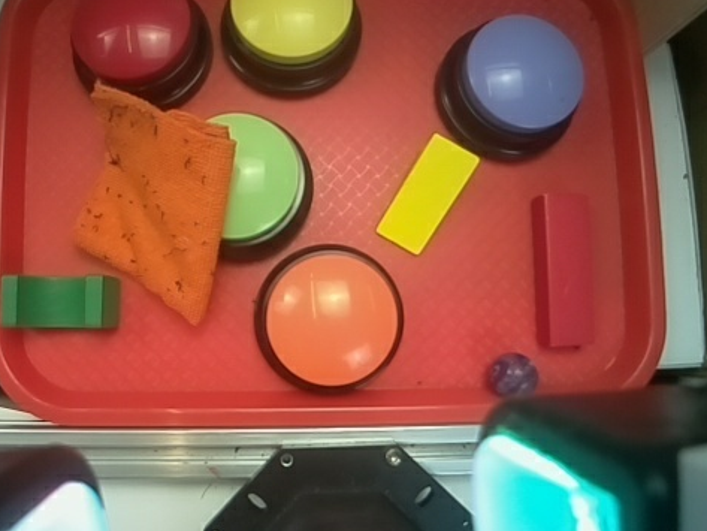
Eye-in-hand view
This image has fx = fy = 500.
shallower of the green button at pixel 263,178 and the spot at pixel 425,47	green button at pixel 263,178
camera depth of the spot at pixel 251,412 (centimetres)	27.5
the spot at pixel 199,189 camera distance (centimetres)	24.0
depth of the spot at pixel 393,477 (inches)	10.5
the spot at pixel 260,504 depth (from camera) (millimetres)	256
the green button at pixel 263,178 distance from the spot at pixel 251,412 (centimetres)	13.2
